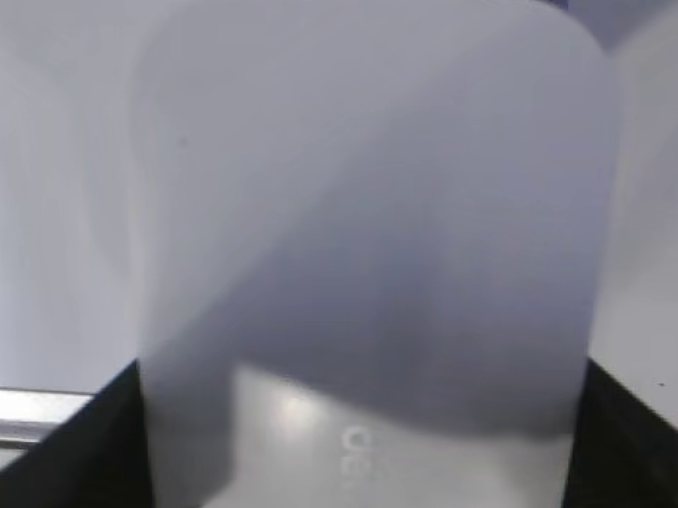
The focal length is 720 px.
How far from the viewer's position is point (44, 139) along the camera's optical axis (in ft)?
0.674

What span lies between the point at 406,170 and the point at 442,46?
16 mm

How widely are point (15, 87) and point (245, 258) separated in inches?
5.53

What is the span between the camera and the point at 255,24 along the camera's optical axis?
0.086 meters

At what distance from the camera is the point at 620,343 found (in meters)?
0.209

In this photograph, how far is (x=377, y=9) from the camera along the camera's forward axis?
8.5 centimetres

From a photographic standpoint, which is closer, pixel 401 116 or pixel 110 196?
pixel 401 116

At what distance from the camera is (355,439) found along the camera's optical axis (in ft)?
0.334

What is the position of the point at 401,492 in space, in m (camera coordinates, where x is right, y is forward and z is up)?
(0.009, 0.104, -0.034)

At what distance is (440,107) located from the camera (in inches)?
3.46

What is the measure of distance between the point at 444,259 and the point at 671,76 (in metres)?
0.124

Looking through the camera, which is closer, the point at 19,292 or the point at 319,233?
the point at 319,233

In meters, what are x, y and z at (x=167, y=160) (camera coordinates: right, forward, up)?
(-0.021, 0.090, 0.012)

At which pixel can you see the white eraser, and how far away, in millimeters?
[374,213], 92 millimeters

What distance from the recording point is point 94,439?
0.294 ft

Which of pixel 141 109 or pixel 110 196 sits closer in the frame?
pixel 141 109

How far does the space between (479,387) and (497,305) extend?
0.48 inches

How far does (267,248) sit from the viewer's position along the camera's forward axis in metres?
0.093
